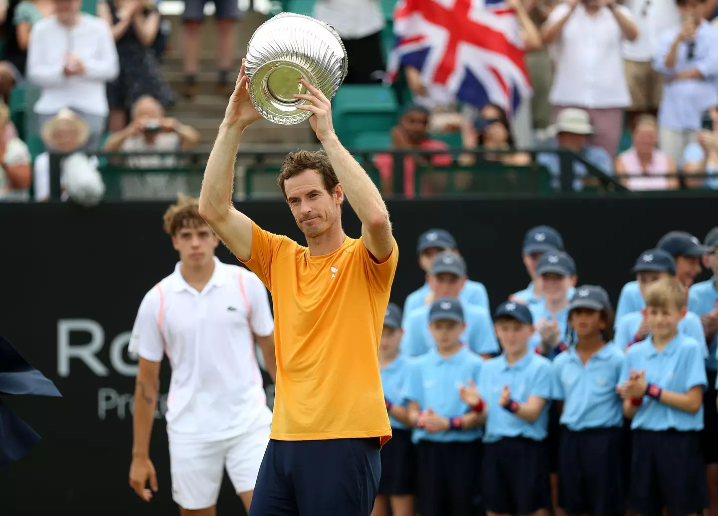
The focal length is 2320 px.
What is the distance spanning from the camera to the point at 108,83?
72.8 feet

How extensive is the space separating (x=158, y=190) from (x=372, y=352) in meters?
9.79

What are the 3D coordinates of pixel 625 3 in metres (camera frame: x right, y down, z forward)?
(2.77, -2.65, 24.12)

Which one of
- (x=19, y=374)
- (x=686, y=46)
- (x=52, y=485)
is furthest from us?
(x=686, y=46)

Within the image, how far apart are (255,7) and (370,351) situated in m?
19.2

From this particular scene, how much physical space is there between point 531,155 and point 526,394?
4.70 metres

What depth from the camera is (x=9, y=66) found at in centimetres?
2227

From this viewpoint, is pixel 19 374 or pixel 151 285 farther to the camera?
pixel 151 285

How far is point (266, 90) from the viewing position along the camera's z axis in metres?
8.74

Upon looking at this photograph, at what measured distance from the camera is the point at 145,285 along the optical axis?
18.3m

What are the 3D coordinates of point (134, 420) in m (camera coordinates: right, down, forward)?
(-1.25, 0.91, 12.96)

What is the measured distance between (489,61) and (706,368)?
303 inches

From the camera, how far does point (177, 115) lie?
80.0 feet

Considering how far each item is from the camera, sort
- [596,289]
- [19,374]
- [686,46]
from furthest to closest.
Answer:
[686,46] → [596,289] → [19,374]

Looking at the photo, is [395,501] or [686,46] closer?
[395,501]

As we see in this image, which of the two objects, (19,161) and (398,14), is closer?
(19,161)

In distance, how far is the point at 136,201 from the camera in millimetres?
18359

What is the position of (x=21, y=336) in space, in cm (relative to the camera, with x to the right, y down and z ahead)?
(-263, 61, 1806)

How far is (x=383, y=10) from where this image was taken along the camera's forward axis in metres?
26.8

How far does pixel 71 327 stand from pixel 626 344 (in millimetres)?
4716

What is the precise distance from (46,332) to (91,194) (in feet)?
3.72

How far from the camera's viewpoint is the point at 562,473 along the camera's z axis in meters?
14.8

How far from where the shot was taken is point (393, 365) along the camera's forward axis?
642 inches
